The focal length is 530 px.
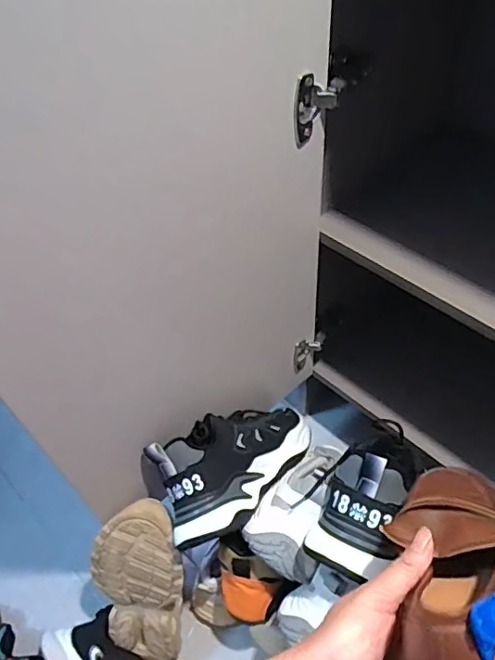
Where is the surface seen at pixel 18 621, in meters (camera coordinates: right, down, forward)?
(-0.343, 0.436, 0.791)

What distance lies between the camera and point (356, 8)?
540 mm

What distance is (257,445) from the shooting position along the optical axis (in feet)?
2.24

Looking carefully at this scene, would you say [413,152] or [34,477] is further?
[34,477]

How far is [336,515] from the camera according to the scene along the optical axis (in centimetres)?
54.7

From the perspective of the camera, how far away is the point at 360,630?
0.32 m

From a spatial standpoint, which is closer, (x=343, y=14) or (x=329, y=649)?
(x=329, y=649)

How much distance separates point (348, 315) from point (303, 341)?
15.7 centimetres

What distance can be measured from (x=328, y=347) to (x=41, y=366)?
1.592 ft

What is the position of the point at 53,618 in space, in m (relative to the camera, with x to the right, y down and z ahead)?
(-0.300, 0.446, 0.817)

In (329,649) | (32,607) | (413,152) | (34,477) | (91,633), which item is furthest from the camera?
(34,477)

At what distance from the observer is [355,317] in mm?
883

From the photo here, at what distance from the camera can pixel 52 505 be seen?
52.55 inches

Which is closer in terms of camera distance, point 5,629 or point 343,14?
point 343,14

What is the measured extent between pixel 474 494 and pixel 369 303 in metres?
0.48

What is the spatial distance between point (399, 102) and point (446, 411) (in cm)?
50.6

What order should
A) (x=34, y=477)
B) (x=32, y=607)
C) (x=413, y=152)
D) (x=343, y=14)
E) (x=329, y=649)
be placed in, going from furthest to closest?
(x=34, y=477), (x=32, y=607), (x=413, y=152), (x=343, y=14), (x=329, y=649)

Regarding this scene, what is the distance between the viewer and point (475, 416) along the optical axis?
86.9 cm

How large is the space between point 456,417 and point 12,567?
116.4 cm

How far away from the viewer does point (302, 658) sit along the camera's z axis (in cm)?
31.6

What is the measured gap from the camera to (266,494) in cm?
66.4

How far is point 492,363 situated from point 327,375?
10.70 inches

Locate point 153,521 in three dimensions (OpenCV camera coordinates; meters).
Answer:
(-0.114, 0.231, 0.640)
